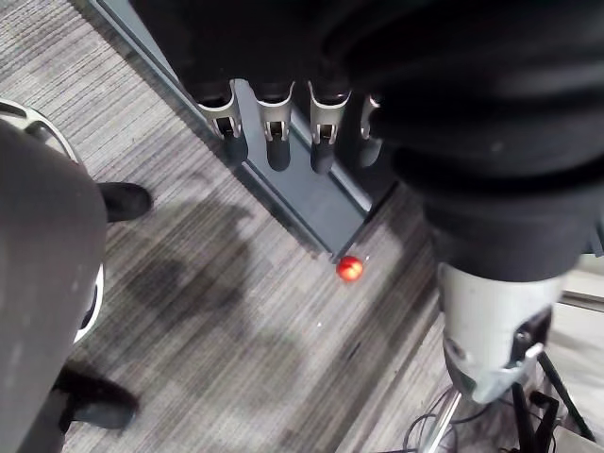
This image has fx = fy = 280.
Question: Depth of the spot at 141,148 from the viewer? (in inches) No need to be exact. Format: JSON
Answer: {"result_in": 21}

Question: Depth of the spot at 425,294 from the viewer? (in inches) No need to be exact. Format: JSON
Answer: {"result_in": 35}

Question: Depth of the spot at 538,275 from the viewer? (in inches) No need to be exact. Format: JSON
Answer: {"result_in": 3}

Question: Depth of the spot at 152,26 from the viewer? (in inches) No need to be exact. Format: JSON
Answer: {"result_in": 3}

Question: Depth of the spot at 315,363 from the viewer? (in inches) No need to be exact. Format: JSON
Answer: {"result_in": 29}

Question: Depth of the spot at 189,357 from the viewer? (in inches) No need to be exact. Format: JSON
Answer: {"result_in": 24}

